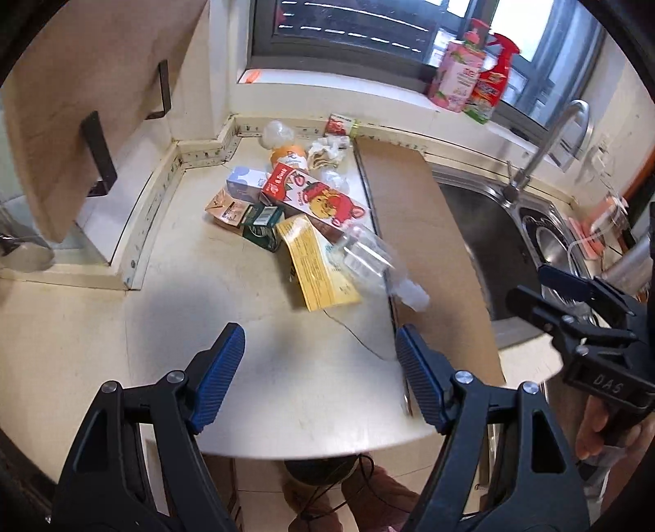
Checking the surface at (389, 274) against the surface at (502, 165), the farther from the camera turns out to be the surface at (502, 165).
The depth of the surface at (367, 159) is 478 mm.
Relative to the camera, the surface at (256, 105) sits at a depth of 443 mm.
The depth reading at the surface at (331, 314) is 311 mm.
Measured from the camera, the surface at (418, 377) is 87 mm away.
